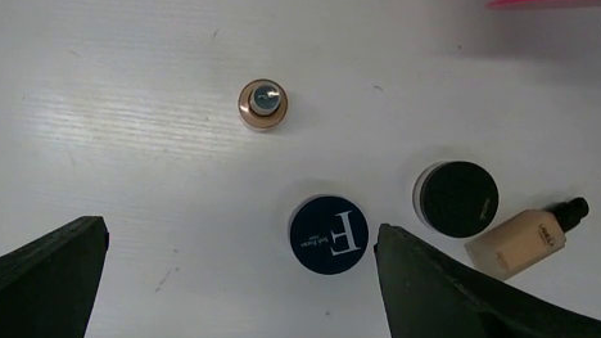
Q: Please say distance from gripper finger tip until the beige bottle seen at (x=531, y=235).
A: 13.3 inches
